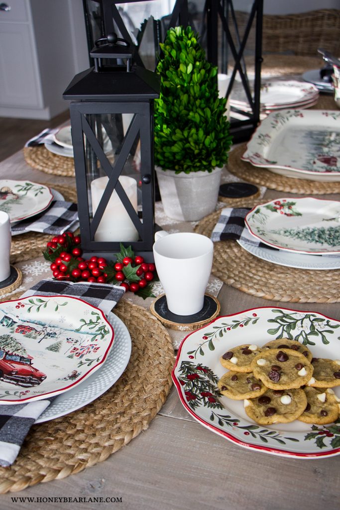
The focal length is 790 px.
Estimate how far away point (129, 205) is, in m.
1.251
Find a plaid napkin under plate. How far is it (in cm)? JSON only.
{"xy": [51, 219], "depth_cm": 142.8}
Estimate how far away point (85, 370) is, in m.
1.032
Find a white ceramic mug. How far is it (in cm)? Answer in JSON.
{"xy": [183, 269], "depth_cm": 110.6}
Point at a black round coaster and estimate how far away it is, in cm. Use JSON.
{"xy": [185, 319], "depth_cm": 115.8}
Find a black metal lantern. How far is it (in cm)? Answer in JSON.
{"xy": [113, 149], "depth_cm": 121.5}
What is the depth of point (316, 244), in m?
1.315
